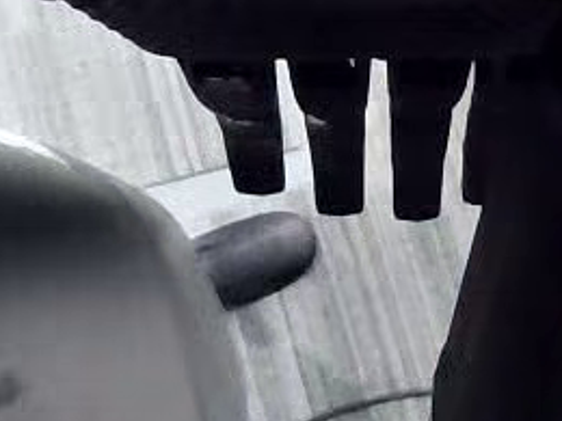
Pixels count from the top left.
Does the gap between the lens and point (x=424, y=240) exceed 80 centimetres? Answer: no
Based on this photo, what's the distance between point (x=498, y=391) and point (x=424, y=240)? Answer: 56.7 centimetres
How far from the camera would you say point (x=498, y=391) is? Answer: 6.2 centimetres
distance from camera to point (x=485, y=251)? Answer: 6.3 centimetres
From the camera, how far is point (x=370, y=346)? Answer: 60.4 centimetres
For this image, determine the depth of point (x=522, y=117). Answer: 5.3 centimetres
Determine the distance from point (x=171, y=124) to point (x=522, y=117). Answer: 61.0 centimetres
